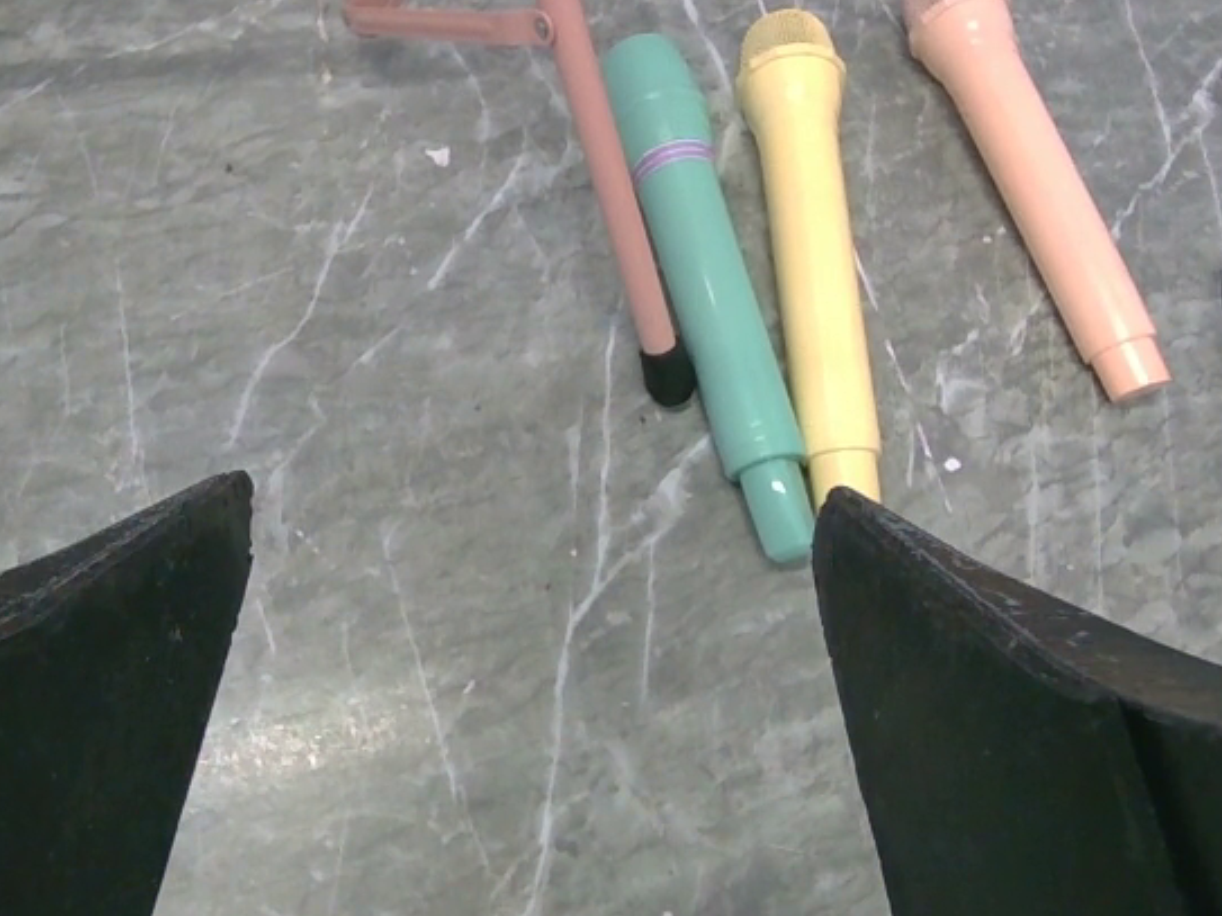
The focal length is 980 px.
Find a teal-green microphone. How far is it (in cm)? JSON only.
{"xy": [660, 111], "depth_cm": 41.3}
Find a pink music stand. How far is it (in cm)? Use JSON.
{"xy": [547, 23], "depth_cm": 31.0}
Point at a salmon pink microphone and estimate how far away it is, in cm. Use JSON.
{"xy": [959, 23], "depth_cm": 46.4}
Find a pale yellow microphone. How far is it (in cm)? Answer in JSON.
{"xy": [786, 66], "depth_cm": 43.0}
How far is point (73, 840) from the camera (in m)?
0.10
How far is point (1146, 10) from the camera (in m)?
0.55
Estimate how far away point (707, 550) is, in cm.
37.5
